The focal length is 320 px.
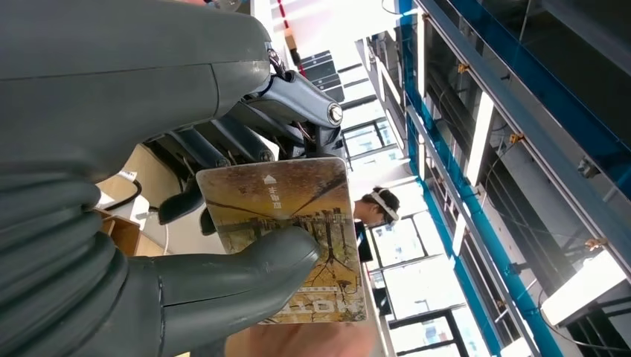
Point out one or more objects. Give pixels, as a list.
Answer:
- yellow-brown printed plastic card (305, 201)

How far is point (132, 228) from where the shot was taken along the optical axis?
371mm
